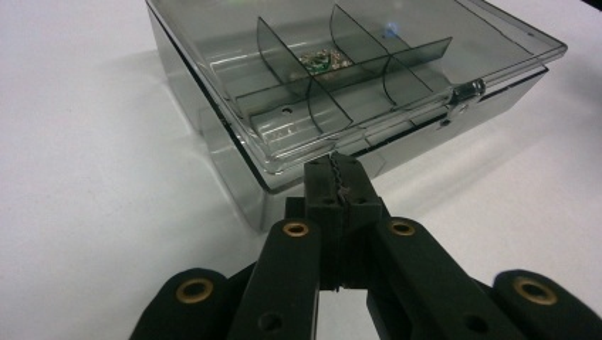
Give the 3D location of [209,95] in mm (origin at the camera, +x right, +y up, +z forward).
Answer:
(-34, 28, 115)

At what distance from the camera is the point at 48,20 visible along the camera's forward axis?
0.630 feet

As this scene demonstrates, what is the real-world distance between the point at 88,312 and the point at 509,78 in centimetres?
21.2

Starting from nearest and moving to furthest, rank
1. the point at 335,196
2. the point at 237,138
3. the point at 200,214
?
the point at 335,196 → the point at 237,138 → the point at 200,214

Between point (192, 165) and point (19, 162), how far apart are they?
74mm

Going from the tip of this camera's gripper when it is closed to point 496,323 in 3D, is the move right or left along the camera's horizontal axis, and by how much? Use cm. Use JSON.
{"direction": "right", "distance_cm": 2.0}

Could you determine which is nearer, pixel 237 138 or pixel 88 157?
pixel 237 138

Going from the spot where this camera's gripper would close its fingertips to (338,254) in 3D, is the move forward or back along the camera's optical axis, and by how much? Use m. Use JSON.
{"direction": "back", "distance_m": 0.035}

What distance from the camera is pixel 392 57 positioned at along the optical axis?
188 mm

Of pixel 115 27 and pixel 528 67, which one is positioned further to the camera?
pixel 115 27

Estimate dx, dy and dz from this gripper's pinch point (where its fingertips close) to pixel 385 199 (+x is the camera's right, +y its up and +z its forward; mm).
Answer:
(33, -7, 44)

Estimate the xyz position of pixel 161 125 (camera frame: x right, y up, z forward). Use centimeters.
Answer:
(-7.3, 2.4, 16.0)

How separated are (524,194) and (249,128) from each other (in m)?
0.17

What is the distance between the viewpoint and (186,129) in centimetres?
16.1

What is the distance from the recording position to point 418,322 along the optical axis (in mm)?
52

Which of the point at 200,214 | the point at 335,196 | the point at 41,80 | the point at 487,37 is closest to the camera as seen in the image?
the point at 335,196

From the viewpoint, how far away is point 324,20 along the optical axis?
218mm

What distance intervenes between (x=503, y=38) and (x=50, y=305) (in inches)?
10.11

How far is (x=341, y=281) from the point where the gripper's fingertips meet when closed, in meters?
0.04

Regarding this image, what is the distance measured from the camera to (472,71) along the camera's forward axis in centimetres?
21.0

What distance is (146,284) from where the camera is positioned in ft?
0.38

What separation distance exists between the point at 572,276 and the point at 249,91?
196 mm

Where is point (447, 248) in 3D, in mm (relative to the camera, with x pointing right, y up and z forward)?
(71, -38, 148)

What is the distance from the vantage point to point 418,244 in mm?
66

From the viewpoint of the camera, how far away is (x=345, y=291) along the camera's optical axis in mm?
127

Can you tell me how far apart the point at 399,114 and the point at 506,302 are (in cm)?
8.5

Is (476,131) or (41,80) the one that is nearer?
(41,80)
